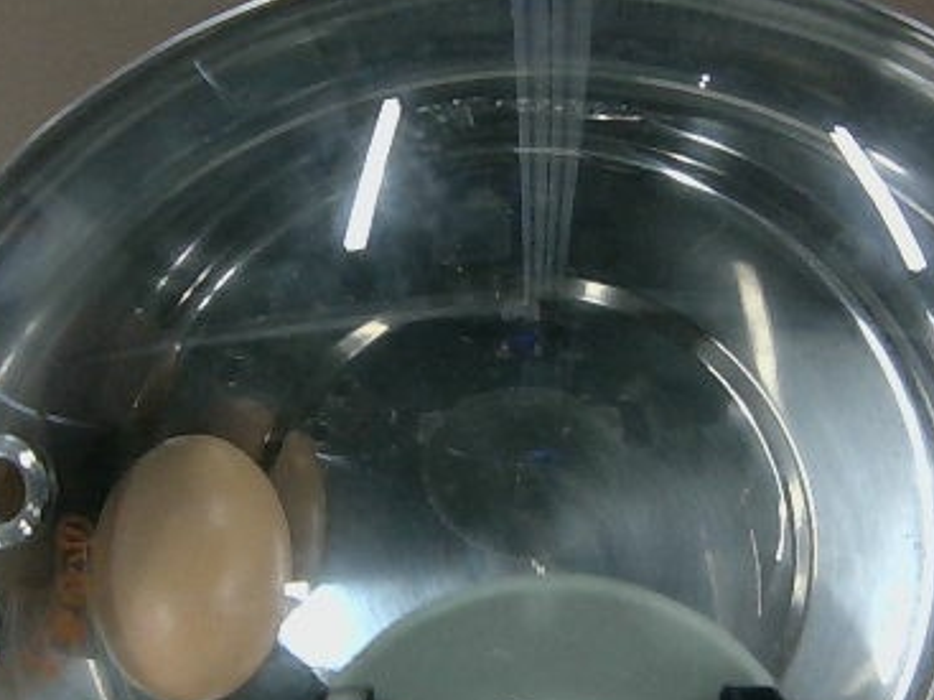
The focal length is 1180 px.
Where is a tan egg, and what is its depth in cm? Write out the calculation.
Location: (189, 566)
Edges: (92, 571), (288, 571)
Size in the image = 288 − 92 = 196 px
Real size ≈ 4.2 cm
Distance from the camera = focal length × real size ÷ size in the image = 1180 × 4.2 ÷ 196 = 25.3 cm
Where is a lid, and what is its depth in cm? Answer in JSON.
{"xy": [675, 276], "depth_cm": 27.8}
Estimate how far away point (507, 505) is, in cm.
29.7
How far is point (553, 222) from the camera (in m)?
0.271
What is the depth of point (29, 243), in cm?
19.3
